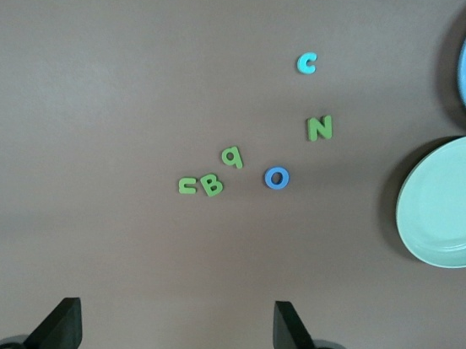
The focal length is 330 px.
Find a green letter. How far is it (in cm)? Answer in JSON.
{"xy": [214, 187], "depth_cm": 47.5}
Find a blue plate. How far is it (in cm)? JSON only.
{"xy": [430, 206], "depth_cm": 47.2}
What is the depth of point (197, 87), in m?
0.435
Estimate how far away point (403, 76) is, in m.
0.428
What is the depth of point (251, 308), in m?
0.538
